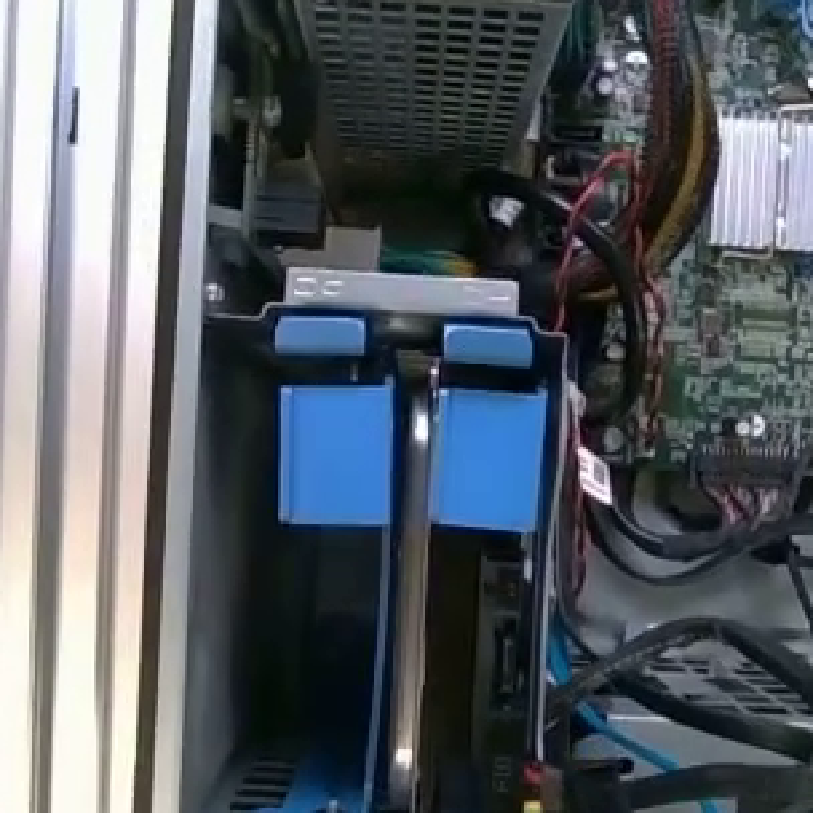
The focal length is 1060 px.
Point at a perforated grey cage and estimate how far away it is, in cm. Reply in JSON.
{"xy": [429, 81], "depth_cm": 23.5}
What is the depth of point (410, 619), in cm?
20.7
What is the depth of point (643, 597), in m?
0.35
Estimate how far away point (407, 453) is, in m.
0.21
